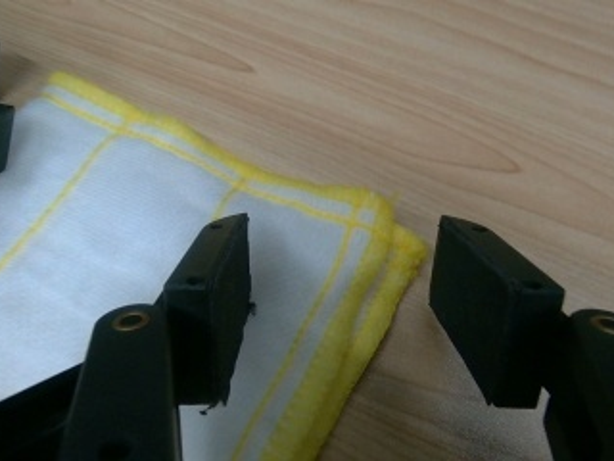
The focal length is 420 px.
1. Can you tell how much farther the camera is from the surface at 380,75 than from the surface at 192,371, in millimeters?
83 millimeters
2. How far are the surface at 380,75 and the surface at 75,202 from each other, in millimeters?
110 millimeters
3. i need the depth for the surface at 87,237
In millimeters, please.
118 millimeters
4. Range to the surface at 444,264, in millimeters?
92 millimeters
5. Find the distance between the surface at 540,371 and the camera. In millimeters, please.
72 millimeters
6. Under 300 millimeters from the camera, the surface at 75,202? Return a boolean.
true
